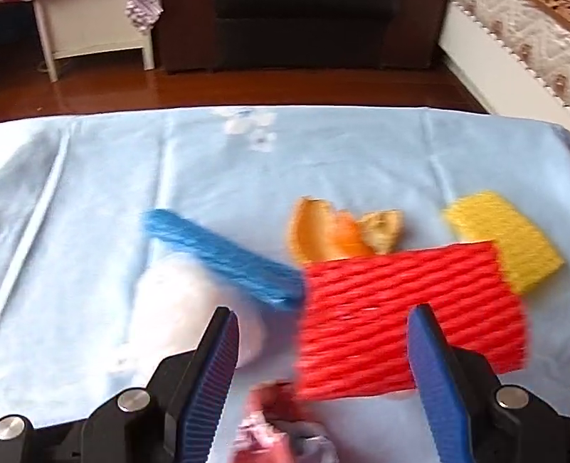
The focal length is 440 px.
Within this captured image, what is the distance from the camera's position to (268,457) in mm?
161

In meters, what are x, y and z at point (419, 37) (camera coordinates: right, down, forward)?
(0.436, -0.641, 1.299)

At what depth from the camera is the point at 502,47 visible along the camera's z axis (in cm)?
100.6

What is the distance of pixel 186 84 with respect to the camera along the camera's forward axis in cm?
131.2

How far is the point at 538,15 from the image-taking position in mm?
826

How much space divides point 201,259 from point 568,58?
3.072 ft

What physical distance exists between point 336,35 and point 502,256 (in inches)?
46.66

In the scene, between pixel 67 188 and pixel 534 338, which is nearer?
pixel 534 338

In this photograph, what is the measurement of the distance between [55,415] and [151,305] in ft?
0.29

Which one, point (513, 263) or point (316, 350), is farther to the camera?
point (513, 263)

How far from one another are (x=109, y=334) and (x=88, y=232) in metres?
0.08

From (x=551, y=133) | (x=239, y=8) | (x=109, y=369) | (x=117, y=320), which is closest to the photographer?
(x=109, y=369)

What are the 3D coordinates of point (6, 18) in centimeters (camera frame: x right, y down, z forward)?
(-125.7, -90.1, 148.2)

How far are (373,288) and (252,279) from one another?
0.06m

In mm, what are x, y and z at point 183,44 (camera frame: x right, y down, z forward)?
(-324, -574, 1252)

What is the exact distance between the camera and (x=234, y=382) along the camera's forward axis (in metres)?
0.22

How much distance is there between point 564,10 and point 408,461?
0.98 metres

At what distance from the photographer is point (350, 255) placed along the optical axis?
24.1 cm

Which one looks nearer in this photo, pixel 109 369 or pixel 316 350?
pixel 316 350

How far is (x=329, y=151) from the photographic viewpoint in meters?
0.33

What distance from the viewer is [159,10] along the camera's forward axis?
1139 mm

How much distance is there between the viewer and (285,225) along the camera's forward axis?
286mm

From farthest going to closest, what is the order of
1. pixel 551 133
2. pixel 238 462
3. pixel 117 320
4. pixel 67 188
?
pixel 551 133 → pixel 67 188 → pixel 117 320 → pixel 238 462
